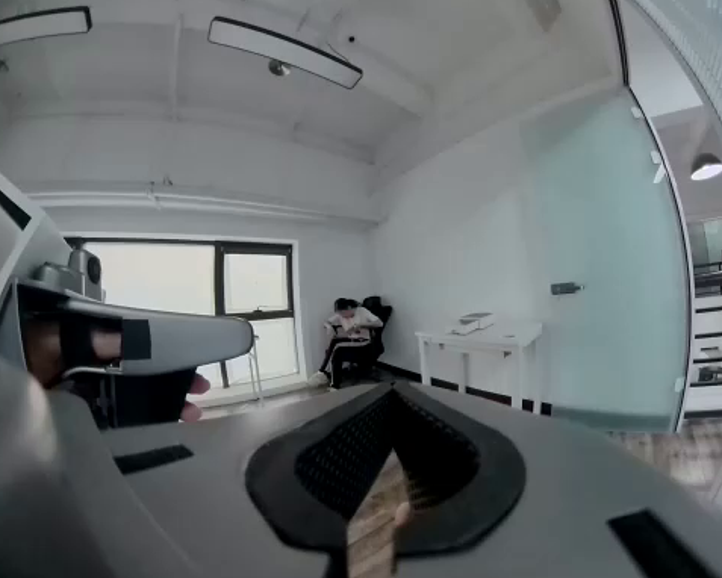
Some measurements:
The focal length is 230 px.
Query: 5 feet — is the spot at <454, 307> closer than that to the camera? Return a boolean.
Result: False
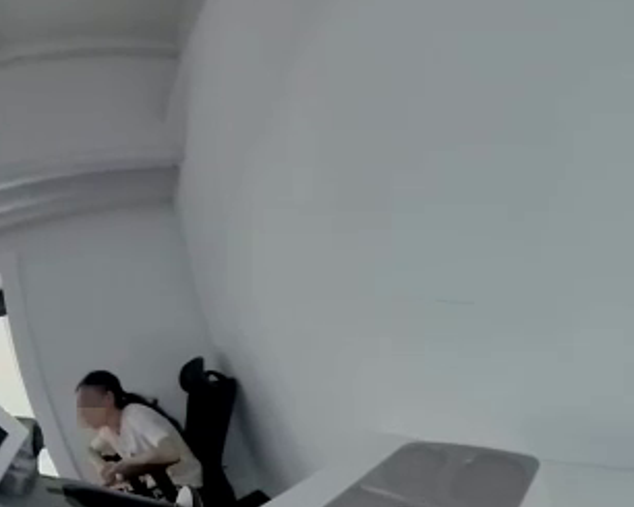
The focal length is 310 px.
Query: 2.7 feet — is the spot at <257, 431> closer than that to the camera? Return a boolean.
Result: False
